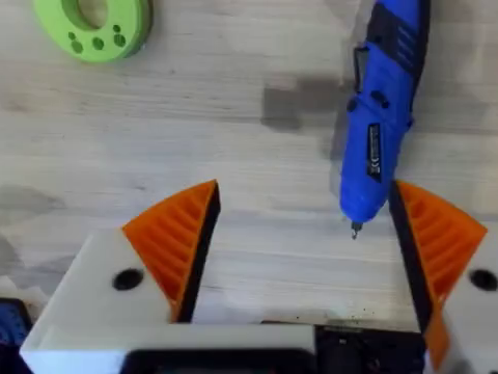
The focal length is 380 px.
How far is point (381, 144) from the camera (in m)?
0.304
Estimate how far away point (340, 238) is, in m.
0.396
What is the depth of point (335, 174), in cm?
36.4
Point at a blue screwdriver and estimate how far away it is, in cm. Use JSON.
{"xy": [390, 56], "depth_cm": 27.9}
